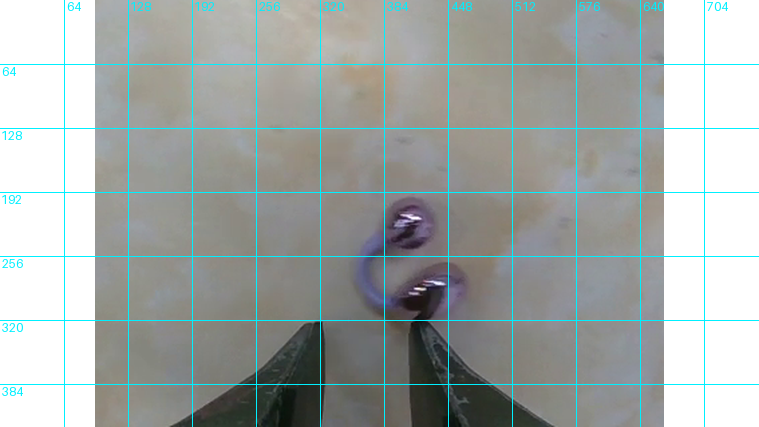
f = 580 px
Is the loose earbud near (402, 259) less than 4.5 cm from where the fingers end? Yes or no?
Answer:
yes
